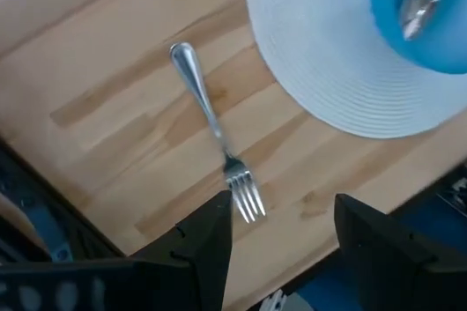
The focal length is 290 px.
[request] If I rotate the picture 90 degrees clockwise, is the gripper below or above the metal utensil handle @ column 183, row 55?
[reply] below
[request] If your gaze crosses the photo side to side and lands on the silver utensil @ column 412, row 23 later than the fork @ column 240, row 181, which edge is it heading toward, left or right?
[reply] right
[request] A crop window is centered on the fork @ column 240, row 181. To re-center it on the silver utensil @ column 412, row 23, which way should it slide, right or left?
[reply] right
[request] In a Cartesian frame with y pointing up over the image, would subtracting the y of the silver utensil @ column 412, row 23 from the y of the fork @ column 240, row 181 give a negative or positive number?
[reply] negative
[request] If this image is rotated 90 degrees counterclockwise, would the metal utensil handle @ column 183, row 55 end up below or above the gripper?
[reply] below
